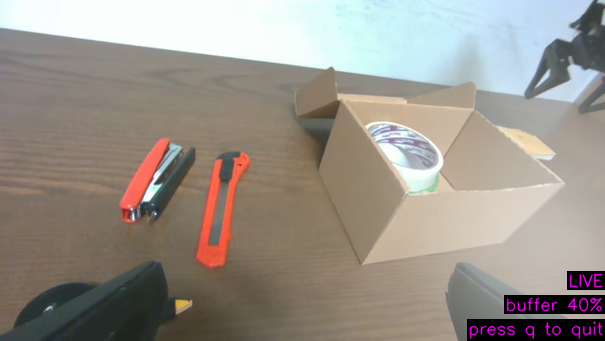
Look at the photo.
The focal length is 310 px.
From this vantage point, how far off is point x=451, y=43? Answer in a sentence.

Point x=451, y=43 is at a depth of 65.4 centimeters.

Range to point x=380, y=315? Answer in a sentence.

From the lens, point x=380, y=315 is about 25.3 centimeters away.

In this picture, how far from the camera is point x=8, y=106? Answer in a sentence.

Along the camera's viewing axis, point x=8, y=106 is 33.7 centimeters out.

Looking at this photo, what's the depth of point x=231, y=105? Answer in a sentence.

The z-distance from the camera to point x=231, y=105 is 44.4 centimeters.

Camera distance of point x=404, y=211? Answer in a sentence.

The picture puts point x=404, y=211 at a depth of 24.3 centimeters.

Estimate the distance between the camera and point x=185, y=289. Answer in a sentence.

Point x=185, y=289 has a depth from the camera of 23.2 centimeters.

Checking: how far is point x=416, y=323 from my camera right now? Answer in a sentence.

Along the camera's viewing axis, point x=416, y=323 is 25.4 centimeters out.

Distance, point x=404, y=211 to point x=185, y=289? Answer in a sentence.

distance from point x=404, y=211 to point x=185, y=289 is roughly 17.9 centimeters

